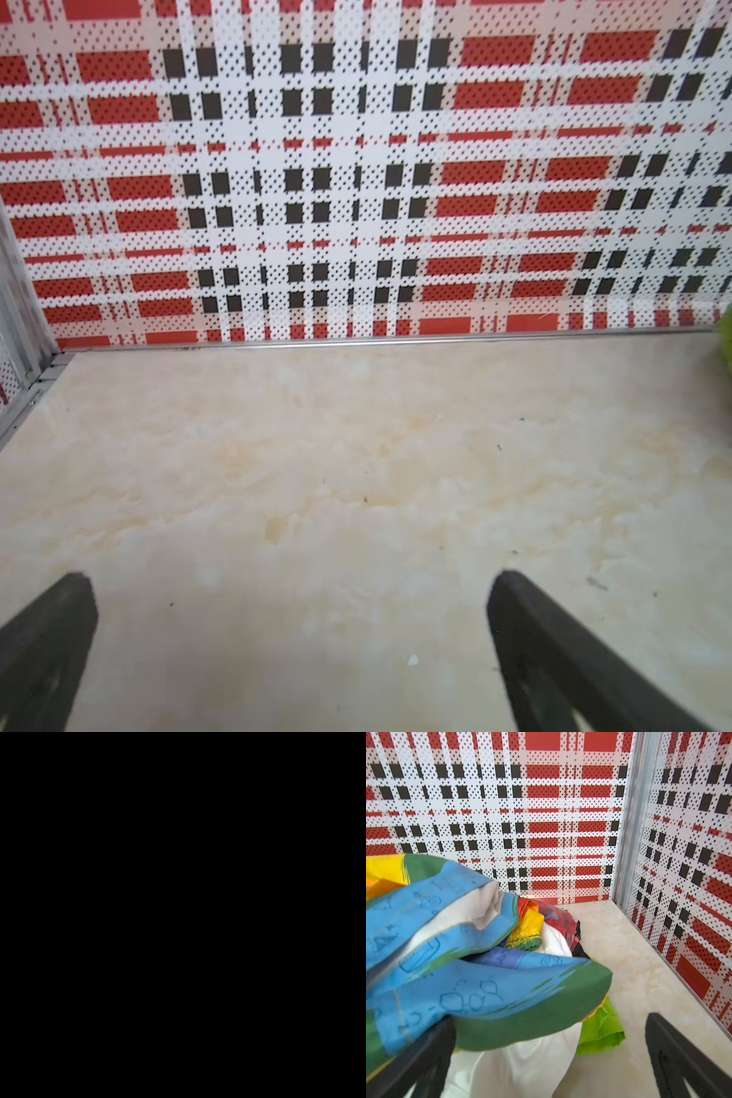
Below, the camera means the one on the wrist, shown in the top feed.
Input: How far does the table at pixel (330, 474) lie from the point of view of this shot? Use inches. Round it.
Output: 13 in
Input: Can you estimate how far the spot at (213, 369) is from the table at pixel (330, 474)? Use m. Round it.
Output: 0.19 m
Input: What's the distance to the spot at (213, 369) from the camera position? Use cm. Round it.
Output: 44 cm
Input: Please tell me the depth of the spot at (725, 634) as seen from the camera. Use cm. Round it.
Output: 27 cm
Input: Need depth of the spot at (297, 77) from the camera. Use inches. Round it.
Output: 15 in
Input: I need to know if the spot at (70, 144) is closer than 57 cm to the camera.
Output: yes
